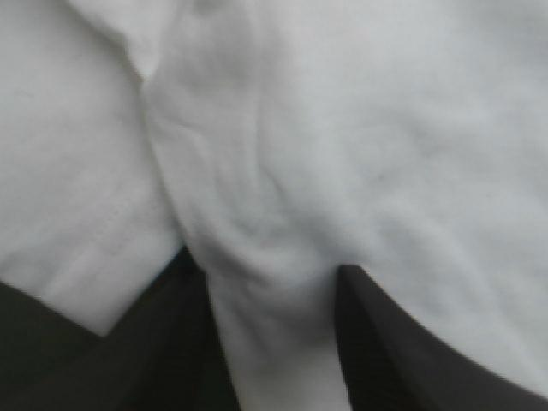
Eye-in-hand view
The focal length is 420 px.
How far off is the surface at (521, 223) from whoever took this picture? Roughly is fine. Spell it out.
One hundred twenty-four millimetres.
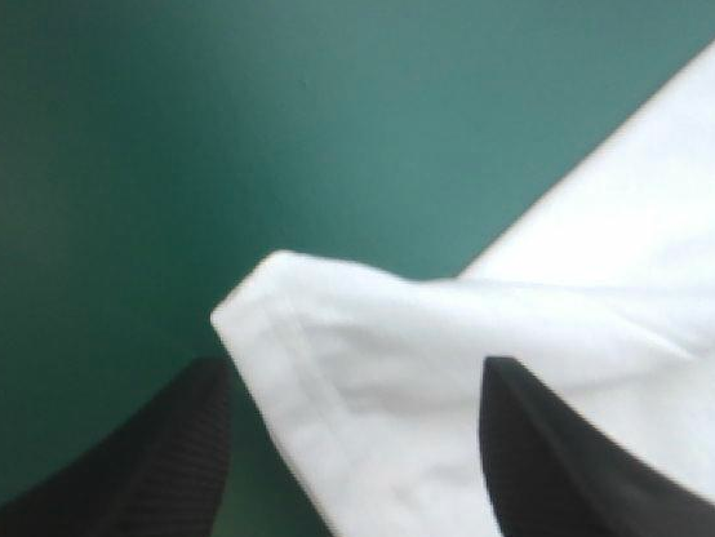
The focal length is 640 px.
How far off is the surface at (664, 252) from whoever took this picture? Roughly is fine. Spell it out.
Two hundred twenty-five millimetres.
